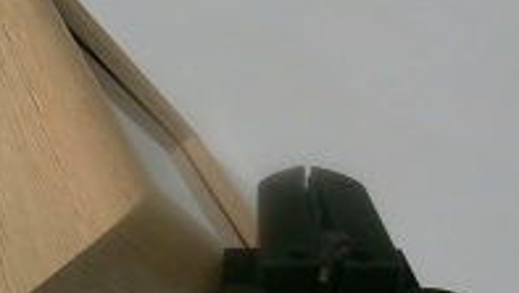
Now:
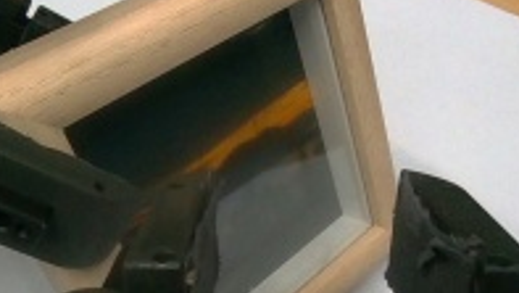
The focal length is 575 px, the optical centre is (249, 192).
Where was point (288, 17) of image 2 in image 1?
moved
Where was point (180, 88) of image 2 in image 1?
moved
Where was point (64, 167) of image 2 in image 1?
moved
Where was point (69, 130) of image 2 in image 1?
moved
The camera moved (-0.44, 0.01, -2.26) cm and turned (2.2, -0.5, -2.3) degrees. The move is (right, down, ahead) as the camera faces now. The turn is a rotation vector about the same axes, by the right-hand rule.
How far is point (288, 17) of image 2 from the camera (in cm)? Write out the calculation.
In image 1: it moved, so can't triangulate
Depth by eye ≈ 17.0 cm
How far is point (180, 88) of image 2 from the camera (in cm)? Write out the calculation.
In image 1: it moved, so can't triangulate
Depth by eye ≈ 15.3 cm
